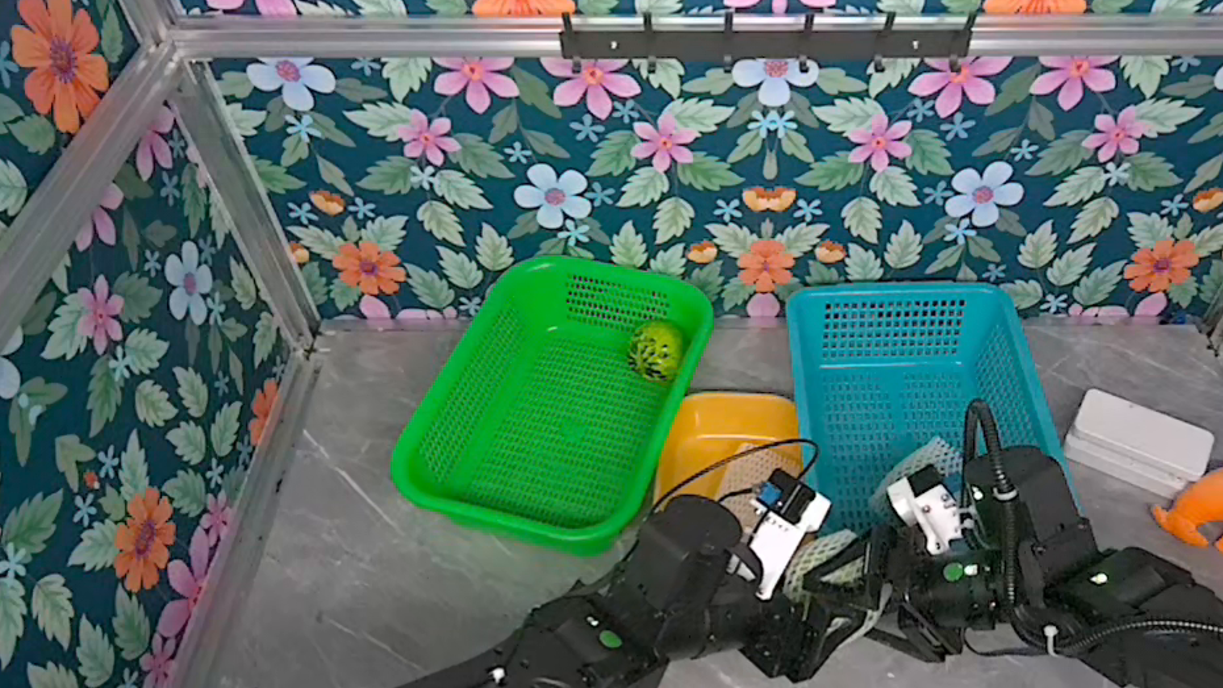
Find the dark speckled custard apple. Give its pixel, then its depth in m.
(654, 353), 1.111 m
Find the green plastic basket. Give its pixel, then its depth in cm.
(542, 428), 111.7 cm
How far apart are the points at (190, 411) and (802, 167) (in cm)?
72.3
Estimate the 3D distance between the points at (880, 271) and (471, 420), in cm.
53.1
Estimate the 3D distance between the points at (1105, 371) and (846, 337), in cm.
32.9
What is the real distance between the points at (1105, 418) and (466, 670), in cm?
79.7
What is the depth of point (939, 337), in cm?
115.7
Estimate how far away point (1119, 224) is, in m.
1.153
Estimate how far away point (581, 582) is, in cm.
68.4
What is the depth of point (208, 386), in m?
1.067
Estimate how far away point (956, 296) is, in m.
1.130
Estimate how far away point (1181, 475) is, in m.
1.038
